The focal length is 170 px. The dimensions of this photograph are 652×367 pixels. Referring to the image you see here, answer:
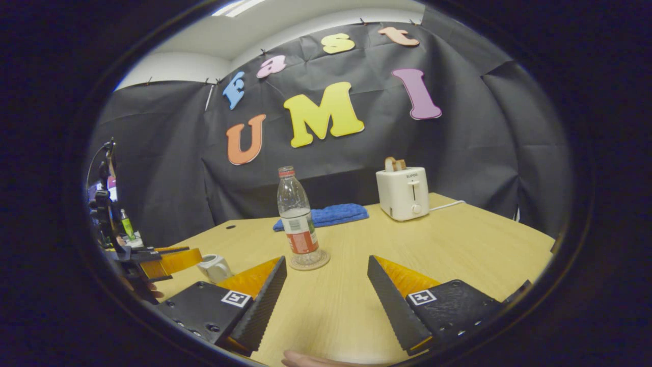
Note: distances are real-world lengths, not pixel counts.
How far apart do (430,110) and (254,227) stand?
1.01 m

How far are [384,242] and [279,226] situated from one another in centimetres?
39.4

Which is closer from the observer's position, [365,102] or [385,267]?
[385,267]

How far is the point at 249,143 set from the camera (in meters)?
0.88

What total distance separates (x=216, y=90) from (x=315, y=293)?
1.83 metres

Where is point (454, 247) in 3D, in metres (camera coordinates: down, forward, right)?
(0.145, 0.242, 0.267)

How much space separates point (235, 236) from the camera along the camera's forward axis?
0.61 metres

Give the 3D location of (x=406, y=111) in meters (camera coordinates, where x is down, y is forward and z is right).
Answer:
(-0.373, 0.583, 0.343)

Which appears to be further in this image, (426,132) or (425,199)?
(426,132)

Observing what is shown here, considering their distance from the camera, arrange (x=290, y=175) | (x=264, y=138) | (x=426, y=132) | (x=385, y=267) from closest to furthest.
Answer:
(x=385, y=267) → (x=290, y=175) → (x=426, y=132) → (x=264, y=138)

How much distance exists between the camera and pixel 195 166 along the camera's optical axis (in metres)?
0.92

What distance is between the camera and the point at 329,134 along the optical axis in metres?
0.72

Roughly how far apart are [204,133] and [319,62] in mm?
1073

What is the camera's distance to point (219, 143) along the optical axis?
965mm

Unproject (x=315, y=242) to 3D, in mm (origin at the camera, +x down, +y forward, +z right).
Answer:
(138, 337, -26)

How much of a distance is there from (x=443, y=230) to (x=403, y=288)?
355 millimetres

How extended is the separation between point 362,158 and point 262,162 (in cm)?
54.0

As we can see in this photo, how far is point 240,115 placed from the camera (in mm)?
907

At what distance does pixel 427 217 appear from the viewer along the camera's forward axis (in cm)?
43.4

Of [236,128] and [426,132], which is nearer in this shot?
[426,132]

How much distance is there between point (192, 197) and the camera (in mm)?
859

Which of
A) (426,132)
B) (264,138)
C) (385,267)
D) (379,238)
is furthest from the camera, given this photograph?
(264,138)

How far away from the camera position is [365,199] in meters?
0.74
